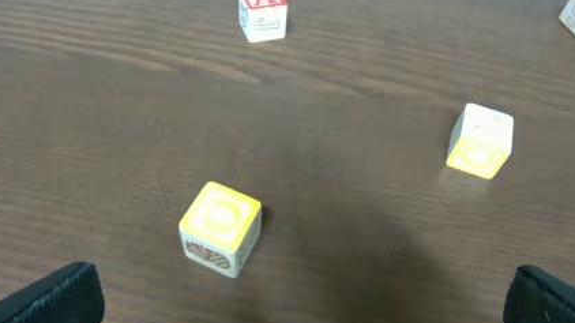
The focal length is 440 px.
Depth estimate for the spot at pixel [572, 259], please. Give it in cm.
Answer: About 24.5 cm.
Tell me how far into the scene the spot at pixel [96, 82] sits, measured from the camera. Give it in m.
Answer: Estimated at 0.302 m.
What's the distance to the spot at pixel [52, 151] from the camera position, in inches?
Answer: Roughly 10.4 in.
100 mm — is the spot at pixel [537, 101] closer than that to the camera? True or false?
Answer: false
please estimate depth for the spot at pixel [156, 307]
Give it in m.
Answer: The camera is 0.215 m from the spot at pixel [156, 307].
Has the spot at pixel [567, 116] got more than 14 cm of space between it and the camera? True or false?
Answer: true
